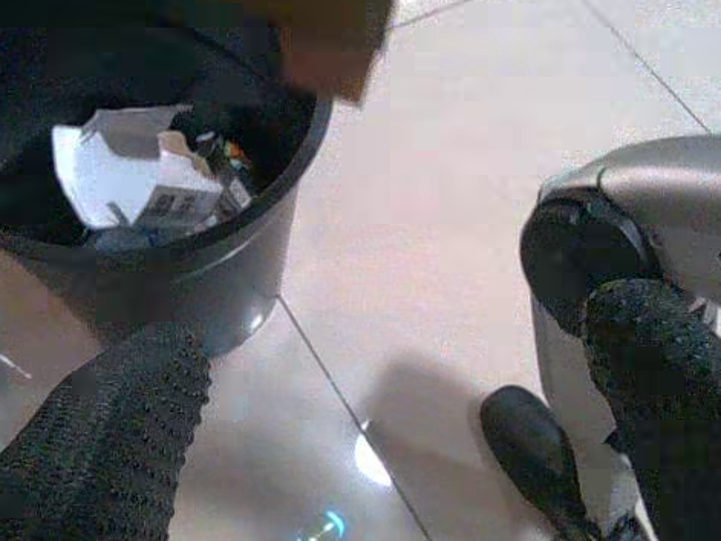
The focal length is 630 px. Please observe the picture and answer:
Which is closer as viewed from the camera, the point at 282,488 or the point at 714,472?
the point at 714,472

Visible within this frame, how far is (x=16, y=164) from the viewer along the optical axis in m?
0.438

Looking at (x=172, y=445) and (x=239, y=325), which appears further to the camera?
(x=239, y=325)

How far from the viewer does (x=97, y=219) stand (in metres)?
0.455

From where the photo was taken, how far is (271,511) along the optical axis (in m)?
0.537

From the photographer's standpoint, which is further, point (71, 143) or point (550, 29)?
point (550, 29)

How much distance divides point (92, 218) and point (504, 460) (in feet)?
1.348

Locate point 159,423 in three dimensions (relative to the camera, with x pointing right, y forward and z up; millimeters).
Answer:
(-27, 81, -20)

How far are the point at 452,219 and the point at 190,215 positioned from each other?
0.956 feet

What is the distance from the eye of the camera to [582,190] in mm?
290

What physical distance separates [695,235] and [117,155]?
0.398 metres

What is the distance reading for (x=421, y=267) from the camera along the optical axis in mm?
639

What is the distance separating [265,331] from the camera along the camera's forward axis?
0.593 metres

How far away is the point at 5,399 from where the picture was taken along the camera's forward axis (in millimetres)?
525

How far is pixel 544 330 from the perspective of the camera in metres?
0.374

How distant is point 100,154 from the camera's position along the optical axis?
472mm

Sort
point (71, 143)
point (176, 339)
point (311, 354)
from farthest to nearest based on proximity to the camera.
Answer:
point (311, 354) > point (71, 143) > point (176, 339)

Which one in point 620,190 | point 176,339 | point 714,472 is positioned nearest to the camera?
point 714,472

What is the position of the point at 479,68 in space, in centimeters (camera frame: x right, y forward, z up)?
(13.8, 73.5, 23.4)

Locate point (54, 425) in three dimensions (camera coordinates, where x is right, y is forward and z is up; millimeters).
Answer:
(-34, 67, -17)

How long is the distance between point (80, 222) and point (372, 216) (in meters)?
0.292

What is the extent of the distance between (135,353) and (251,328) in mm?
506

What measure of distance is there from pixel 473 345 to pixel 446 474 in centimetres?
12.7
